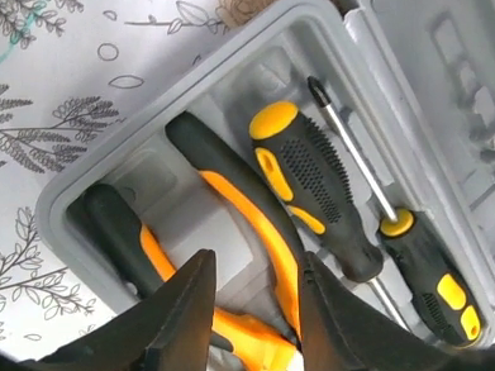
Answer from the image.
Would the part of the shallow grey plastic tray at pixel 484,67 survive a crop that discards the left half of the image?

yes

Someone directly behind the camera, looking where it looks, wants to face the shallow grey plastic tray at pixel 484,67. Should they turn left or right?

right

